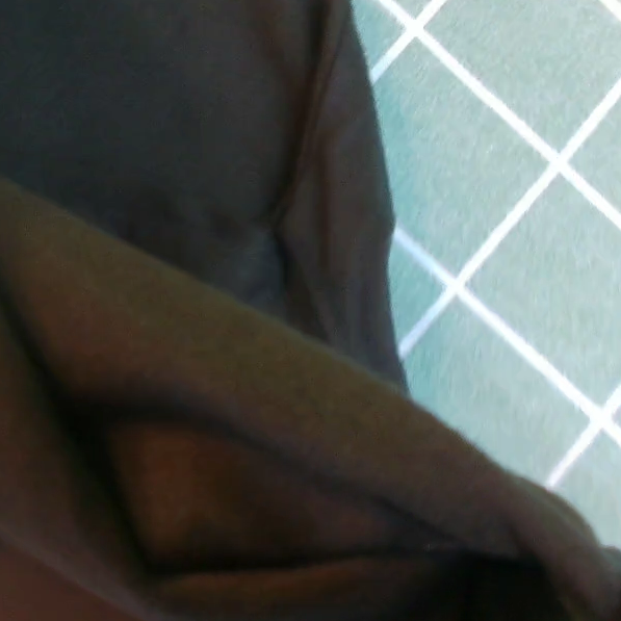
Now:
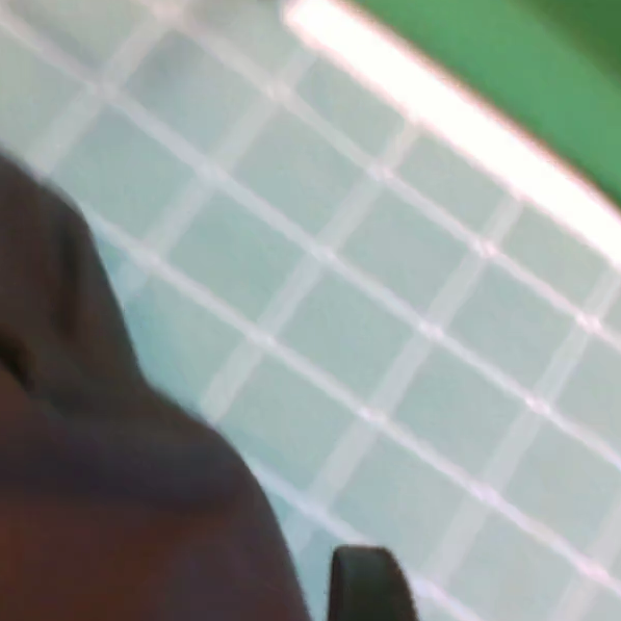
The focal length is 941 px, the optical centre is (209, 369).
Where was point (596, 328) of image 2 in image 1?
out of view
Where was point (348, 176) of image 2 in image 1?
out of view
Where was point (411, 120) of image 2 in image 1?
out of view
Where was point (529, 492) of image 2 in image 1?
out of view
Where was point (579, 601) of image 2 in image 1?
out of view
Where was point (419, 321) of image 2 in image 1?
out of view
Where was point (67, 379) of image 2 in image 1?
[300, 176]
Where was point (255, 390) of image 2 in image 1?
[533, 222]
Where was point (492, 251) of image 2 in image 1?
out of view
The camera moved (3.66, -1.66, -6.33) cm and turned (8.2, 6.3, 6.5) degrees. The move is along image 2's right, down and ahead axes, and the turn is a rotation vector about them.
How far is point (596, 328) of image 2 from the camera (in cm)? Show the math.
Match in image 1: out of view, so can't triangulate
Depth ≈ 34.6 cm
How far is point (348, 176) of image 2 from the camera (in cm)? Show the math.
Match in image 1: out of view, so can't triangulate
Depth ≈ 33.4 cm
